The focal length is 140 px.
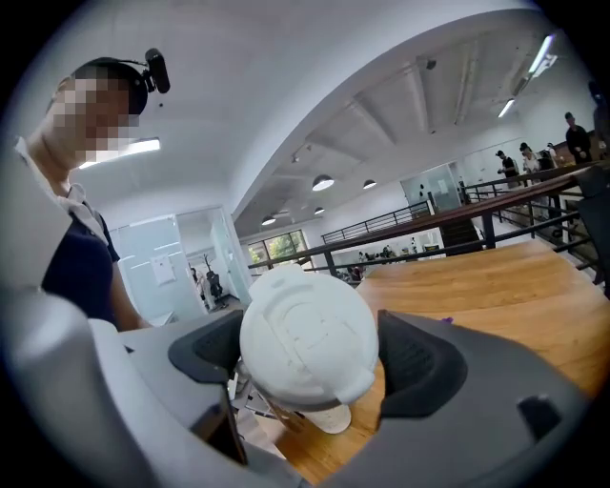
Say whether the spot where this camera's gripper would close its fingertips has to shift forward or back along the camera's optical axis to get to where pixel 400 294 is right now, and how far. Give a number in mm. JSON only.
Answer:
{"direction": "forward", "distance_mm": 416}

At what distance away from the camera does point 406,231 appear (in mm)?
808

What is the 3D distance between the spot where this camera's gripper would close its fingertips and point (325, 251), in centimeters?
122.9

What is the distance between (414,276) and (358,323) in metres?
0.732

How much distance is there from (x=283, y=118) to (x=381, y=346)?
1.703m

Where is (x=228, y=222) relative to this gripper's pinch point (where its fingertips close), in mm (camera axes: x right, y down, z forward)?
(-1596, -451, 2599)

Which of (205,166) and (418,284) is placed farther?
(205,166)

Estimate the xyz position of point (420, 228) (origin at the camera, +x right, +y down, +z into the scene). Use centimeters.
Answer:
(69.8, -8.5, 74.9)

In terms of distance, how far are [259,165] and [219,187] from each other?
160.8 cm

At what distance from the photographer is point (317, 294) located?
0.083 meters

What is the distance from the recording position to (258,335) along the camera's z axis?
0.226 ft

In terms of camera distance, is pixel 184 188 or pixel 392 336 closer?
pixel 392 336

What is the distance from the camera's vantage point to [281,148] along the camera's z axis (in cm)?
132.9

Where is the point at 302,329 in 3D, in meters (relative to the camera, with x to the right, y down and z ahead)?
(-0.002, 0.048, 0.072)

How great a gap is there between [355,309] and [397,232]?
0.954 meters

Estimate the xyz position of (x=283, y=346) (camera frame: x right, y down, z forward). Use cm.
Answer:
(-1.3, 5.6, 6.7)

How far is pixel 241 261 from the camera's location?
109.54 inches

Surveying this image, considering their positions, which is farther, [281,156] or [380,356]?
[281,156]

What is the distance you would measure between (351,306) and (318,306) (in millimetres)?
19

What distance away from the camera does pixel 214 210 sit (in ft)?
8.938

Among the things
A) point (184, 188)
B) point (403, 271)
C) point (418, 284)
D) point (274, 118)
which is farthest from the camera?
point (184, 188)

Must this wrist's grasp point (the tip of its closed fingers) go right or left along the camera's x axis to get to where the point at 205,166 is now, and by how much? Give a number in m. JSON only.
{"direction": "left", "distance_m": 2.142}

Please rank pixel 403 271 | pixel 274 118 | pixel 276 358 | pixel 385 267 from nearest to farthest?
pixel 276 358 < pixel 403 271 < pixel 385 267 < pixel 274 118

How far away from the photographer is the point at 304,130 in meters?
1.143

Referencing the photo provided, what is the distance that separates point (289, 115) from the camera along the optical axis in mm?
1093

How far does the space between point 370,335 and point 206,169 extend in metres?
3.603

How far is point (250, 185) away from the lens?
6.403 feet
